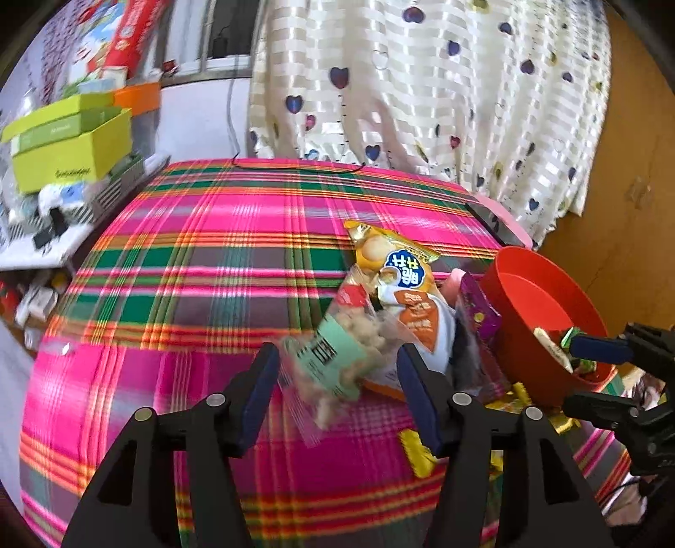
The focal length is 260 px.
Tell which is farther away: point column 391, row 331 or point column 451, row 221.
point column 451, row 221
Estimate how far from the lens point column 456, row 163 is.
roughly 72.0 cm
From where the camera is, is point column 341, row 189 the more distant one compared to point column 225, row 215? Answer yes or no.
yes
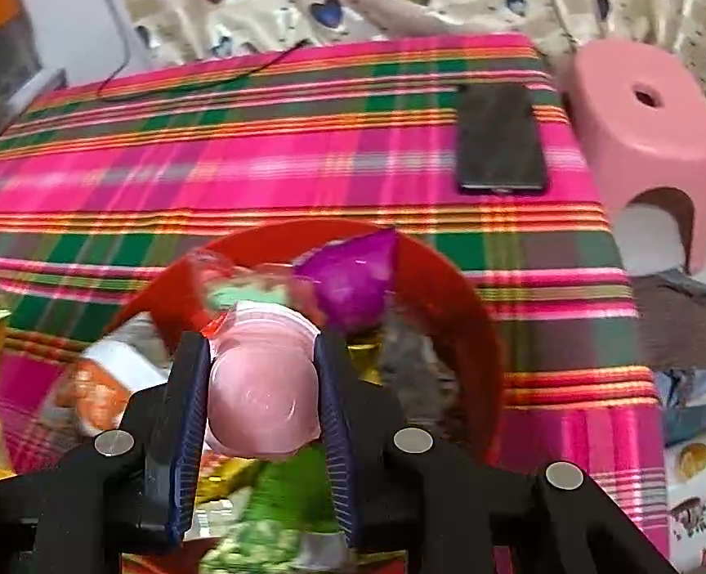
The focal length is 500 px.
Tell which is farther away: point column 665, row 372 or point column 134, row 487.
point column 665, row 372
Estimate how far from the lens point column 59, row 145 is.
roughly 54.3 cm
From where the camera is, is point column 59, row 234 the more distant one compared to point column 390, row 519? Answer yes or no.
yes
